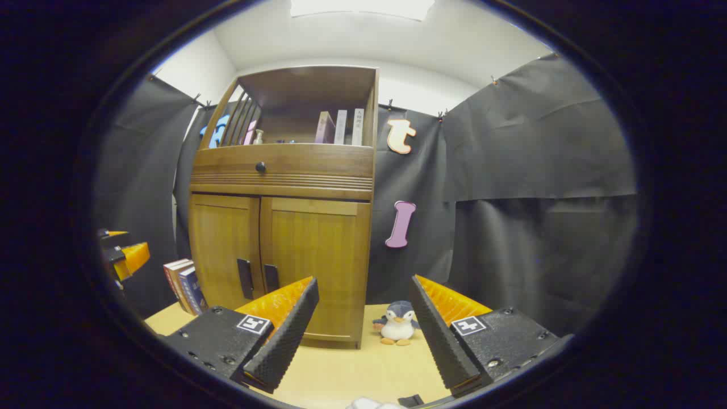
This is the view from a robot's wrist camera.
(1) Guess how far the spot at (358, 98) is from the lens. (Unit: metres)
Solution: 0.695 m
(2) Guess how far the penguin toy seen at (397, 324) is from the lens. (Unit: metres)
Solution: 0.507 m
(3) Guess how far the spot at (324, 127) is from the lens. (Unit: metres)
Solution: 0.656 m
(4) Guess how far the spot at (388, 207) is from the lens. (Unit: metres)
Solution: 1.019 m
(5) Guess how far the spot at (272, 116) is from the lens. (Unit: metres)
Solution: 0.745 m
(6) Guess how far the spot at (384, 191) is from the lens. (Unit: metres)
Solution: 1.018 m
